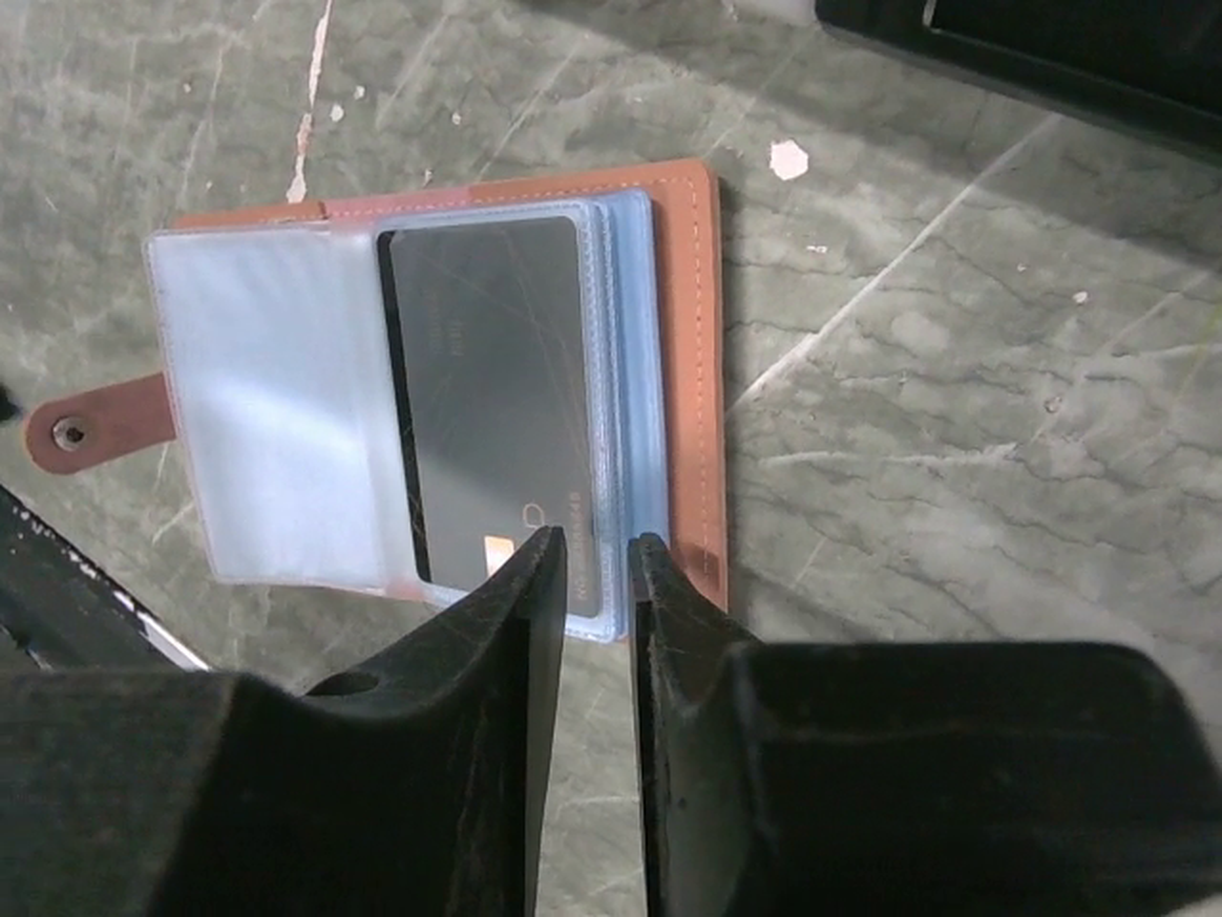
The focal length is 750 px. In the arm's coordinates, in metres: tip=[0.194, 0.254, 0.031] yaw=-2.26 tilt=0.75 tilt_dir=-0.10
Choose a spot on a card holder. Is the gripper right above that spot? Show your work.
Card holder: at (688, 363)
Where the gripper would land: (639, 517)
Error right in the image: about 0.009 m
Error up in the image: about 0.033 m
Image right, in the arm's axes = (cos(yaw), sin(yaw)) = (cos(-2.26), sin(-2.26)) = (-0.636, -0.772)
Image up, in the arm's axes = (-sin(yaw), cos(yaw)) = (0.772, -0.636)
Move = error right * image right + error up * image up = 0.009 * (-0.636, -0.772) + 0.033 * (0.772, -0.636) = (0.020, -0.028) m
Target = tip + move = (0.194, 0.254) + (0.020, -0.028) = (0.214, 0.226) m
Length of the move = sqrt(0.020^2 + (-0.028)^2) = 0.034 m
Lined up (within 0.02 m)? 0.034 >= 0.02, so no
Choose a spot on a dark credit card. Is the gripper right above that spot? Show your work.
Dark credit card: at (501, 402)
Where the gripper would land: (639, 517)
Error right in the image: about -0.032 m
Error up in the image: about 0.023 m
Image right, in the arm's axes = (cos(yaw), sin(yaw)) = (cos(-2.26), sin(-2.26)) = (-0.636, -0.772)
Image up, in the arm's axes = (-sin(yaw), cos(yaw)) = (0.772, -0.636)
Move = error right * image right + error up * image up = -0.032 * (-0.636, -0.772) + 0.023 * (0.772, -0.636) = (0.038, 0.010) m
Target = tip + move = (0.194, 0.254) + (0.038, 0.010) = (0.232, 0.264) m
Length of the move = sqrt(0.038^2 + 0.010^2) = 0.039 m
Lined up (within 0.02 m)? 0.039 >= 0.02, so no
